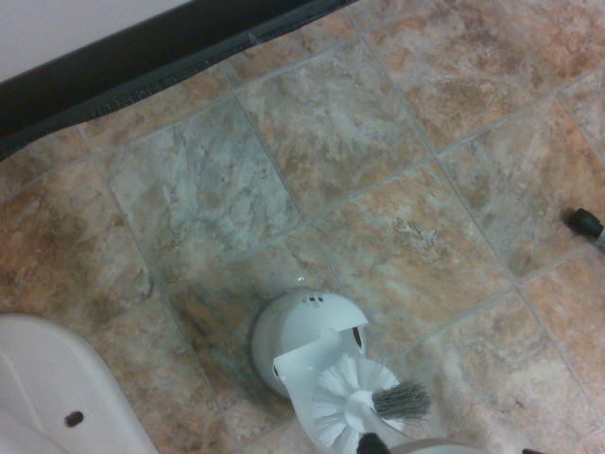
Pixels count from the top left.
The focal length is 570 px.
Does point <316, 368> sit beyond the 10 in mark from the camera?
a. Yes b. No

a

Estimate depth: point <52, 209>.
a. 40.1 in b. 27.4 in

b

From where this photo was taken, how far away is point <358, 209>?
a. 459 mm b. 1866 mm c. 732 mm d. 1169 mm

c

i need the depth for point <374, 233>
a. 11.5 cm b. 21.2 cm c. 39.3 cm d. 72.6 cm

d

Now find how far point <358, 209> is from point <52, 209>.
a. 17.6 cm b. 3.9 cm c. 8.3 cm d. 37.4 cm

d

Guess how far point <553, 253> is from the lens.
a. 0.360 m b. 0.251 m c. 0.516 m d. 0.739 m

d

